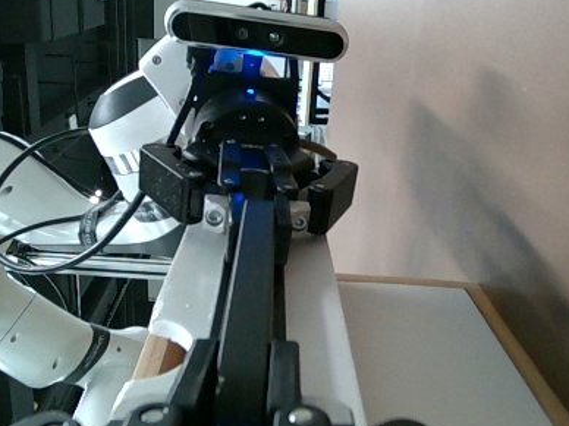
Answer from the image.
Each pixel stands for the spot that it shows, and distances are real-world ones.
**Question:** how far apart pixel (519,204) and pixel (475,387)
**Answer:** 11.4 centimetres

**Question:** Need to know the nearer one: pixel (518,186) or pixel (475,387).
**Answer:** pixel (475,387)

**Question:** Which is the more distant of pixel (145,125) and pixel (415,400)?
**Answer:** pixel (145,125)

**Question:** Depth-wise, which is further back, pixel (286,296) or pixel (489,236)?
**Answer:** pixel (489,236)

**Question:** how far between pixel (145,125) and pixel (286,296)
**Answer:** 24.6 centimetres

